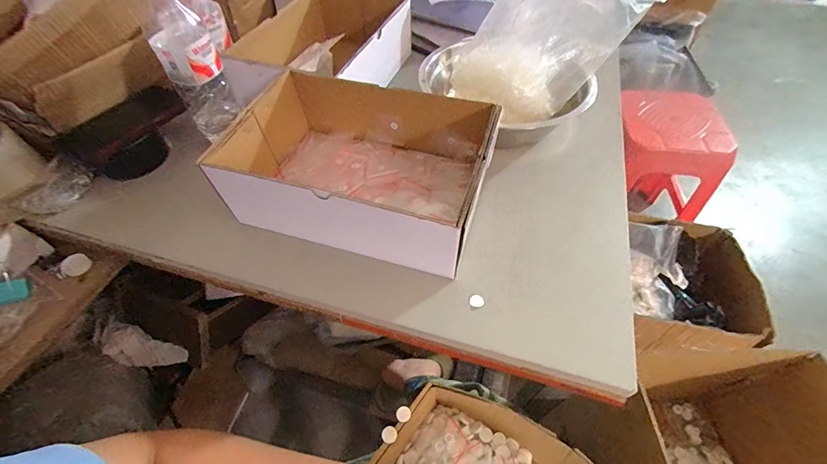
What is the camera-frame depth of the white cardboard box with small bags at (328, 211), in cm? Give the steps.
Edges: (198, 158), (468, 228)
Physical size parallel to the image plane ≈ 33.6 cm
Size in pixels = sqrt((468 - 198)^2 + (228 - 158)^2) = 279 px
Focal length ≈ 370 px
Distance = focal length * physical size / size in pixels = 370 * 33.6 / 279 = 44.6 cm
